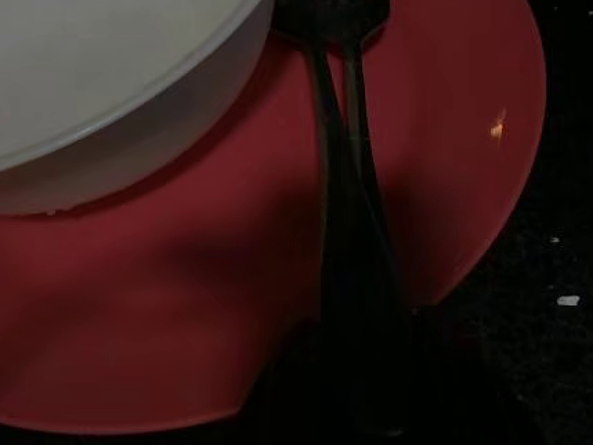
Q1. Please tell me the depth of point (425, 206) as seen from the camera. Roughly is fine.
A1. ~14 centimeters

Q2. Please tell me the depth of point (111, 32) as seen from the camera. Roughly is fine.
A2. ~19 centimeters

Q3. Please tell me the depth of point (575, 228) as seen from the camera. Roughly is fine.
A3. ~15 centimeters

Q4. Please tell me the depth of point (394, 15) as seen from the camera. Roughly is fine.
A4. ~18 centimeters

